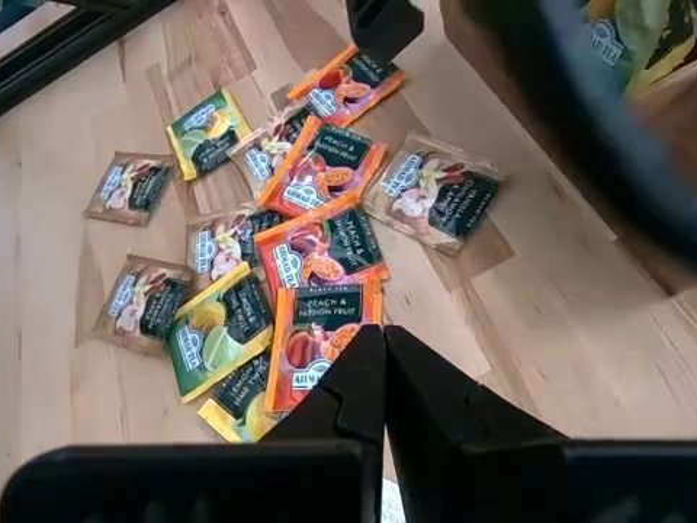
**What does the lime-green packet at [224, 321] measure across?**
The lime-green packet at [224, 321]: about 7.4 cm.

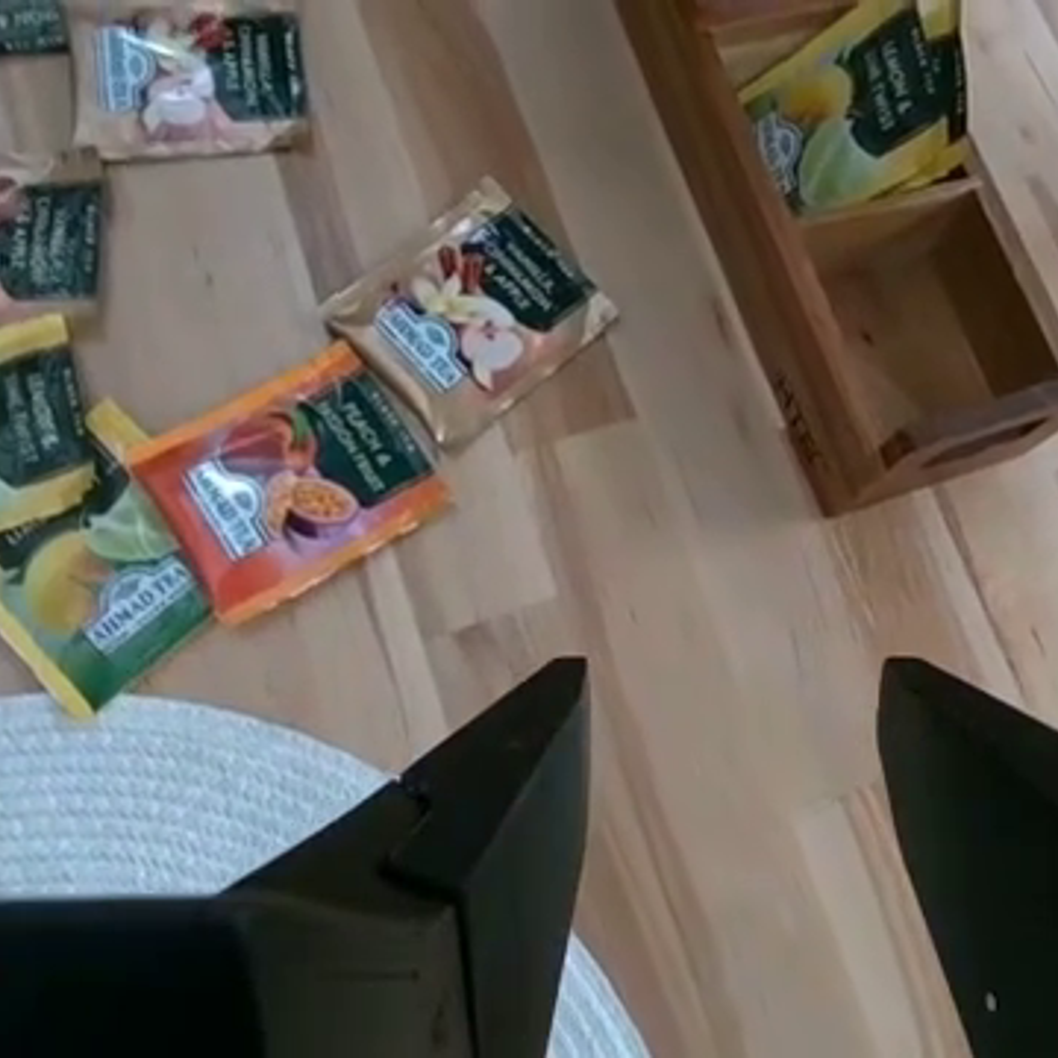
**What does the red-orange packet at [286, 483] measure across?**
The red-orange packet at [286, 483]: about 7.5 cm.

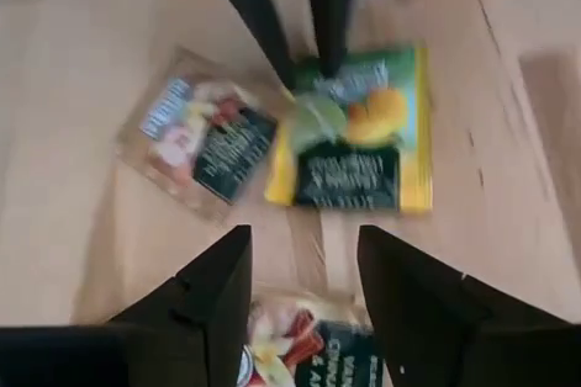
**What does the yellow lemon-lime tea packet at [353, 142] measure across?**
The yellow lemon-lime tea packet at [353, 142]: about 6.6 cm.

